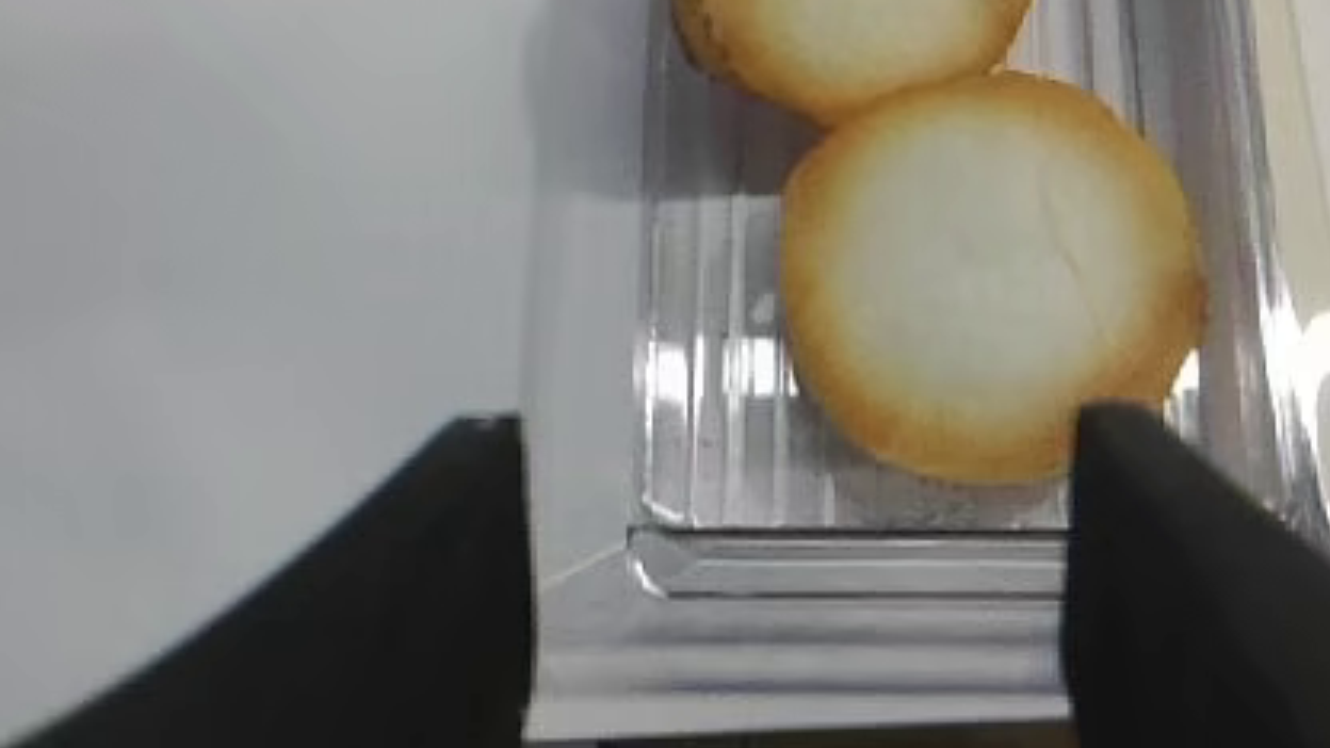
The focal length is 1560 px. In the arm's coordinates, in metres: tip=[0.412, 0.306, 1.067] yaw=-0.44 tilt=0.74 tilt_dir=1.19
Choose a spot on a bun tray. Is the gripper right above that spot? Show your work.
Bun tray: pixel (720, 295)
Spot straight below the gripper: (828, 732)
Gap right in the image ≈ -0.025 m
Gap up in the image ≈ 0.101 m
Image right, in the arm's axes = (cos(yaw), sin(yaw)) = (cos(-0.44), sin(-0.44)) = (0.905, -0.426)
Image up, in the arm's axes = (-sin(yaw), cos(yaw)) = (0.426, 0.905)
Move = gap right × image right + gap up × image up = -0.025 × (0.905, -0.426) + 0.101 × (0.426, 0.905) = (0.020, 0.102) m
Goal = tip + move = (0.412, 0.306) + (0.020, 0.102) = (0.432, 0.408) m
Distance to move = √(0.020² + 0.102²) = 0.104 m
Lined up (within 0.02 m)? 0.104 ≥ 0.02, so no
